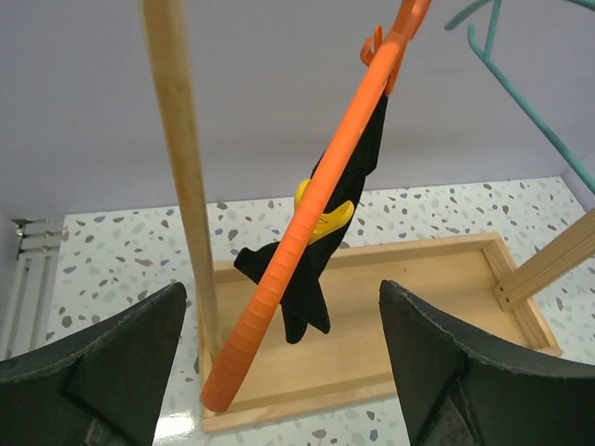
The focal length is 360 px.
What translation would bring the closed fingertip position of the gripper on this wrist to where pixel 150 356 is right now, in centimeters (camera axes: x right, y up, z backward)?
(-3.9, -1.6, 3.7)

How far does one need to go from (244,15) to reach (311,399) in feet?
1.622

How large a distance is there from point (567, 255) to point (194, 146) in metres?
0.556

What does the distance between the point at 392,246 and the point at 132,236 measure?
46.2cm

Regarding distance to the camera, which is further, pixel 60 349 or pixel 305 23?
pixel 305 23

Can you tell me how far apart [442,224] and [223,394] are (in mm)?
683

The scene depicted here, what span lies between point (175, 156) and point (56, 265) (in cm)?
53.0

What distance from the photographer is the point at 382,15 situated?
45.2 centimetres

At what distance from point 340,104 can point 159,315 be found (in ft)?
1.654

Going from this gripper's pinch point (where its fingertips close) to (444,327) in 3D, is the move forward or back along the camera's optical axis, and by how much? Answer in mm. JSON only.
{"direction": "back", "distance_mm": 55}

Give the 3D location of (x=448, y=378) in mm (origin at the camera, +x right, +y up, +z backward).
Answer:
(33, -35, -83)

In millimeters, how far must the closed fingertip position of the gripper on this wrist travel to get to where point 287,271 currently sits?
6

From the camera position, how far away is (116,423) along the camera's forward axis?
0.296ft

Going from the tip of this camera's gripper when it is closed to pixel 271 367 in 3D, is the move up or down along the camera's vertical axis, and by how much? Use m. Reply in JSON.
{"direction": "down", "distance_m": 0.191}

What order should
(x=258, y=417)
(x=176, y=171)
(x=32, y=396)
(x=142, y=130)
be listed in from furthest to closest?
(x=142, y=130) > (x=258, y=417) > (x=176, y=171) > (x=32, y=396)

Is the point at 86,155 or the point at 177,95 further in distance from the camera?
the point at 86,155

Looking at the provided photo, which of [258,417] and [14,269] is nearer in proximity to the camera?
[258,417]

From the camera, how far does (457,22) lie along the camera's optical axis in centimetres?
47.3

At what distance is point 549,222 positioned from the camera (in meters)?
0.806

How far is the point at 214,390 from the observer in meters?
0.163

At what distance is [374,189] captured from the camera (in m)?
0.778

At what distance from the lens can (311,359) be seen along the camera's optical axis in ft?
1.854

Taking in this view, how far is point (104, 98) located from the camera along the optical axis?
1.541ft

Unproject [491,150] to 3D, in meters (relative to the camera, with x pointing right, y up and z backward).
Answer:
(0.390, 0.156, -0.747)

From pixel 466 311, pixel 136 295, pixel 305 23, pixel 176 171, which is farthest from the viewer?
pixel 466 311

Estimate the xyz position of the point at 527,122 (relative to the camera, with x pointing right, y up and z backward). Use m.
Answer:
(0.432, 0.200, -0.690)

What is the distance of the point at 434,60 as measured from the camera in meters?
0.526
